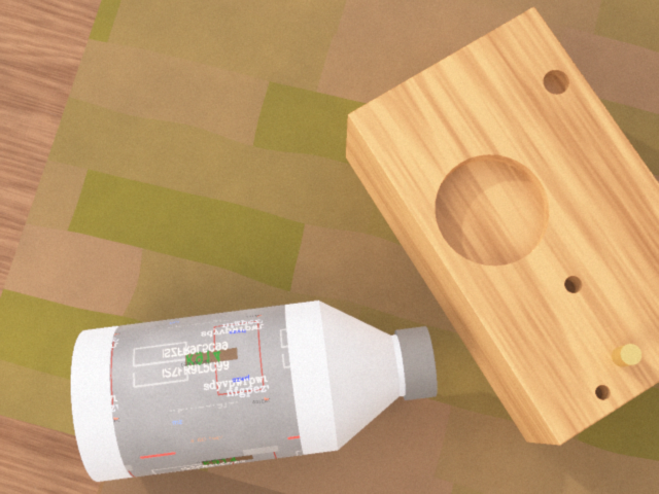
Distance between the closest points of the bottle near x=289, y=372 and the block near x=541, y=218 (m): 0.016
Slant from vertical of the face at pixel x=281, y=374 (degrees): 89
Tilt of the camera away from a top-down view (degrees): 11
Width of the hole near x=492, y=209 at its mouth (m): 0.047
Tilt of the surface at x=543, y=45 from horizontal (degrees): 0
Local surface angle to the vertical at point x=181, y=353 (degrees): 63
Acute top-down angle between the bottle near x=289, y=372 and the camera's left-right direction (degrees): 7
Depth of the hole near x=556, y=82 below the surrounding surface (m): 0.007
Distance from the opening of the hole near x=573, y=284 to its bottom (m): 0.011
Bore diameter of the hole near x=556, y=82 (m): 0.011
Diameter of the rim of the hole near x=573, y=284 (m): 0.007
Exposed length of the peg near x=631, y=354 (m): 0.011
